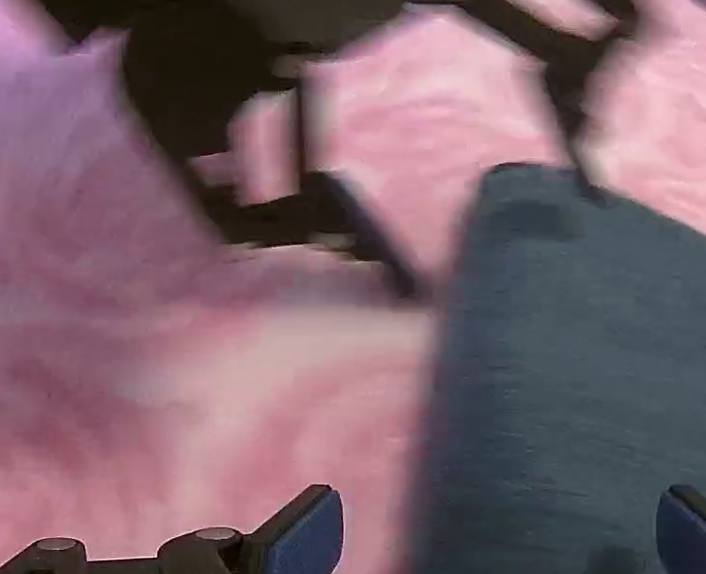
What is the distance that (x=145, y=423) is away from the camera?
189 mm

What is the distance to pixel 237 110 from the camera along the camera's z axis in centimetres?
18.0

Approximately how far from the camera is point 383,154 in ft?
0.919

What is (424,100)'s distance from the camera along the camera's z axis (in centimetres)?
31.1

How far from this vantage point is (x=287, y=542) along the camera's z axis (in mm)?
103

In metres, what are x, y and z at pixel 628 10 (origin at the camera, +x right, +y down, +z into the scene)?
(0.066, -0.071, 0.166)

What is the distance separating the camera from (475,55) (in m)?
0.347

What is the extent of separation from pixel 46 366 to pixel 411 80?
0.202 m

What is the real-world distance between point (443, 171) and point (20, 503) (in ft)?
0.636

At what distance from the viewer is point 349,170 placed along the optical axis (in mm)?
269

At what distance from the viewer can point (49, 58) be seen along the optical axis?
26.8 cm

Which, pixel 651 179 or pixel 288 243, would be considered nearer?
pixel 288 243

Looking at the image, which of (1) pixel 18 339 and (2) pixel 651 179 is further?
(2) pixel 651 179

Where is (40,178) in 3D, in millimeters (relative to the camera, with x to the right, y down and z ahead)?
(-106, -37, 229)

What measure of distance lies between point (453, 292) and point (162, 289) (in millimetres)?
95

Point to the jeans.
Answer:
(670,410)

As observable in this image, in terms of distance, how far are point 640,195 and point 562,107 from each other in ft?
0.484

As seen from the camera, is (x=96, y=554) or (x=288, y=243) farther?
(x=288, y=243)
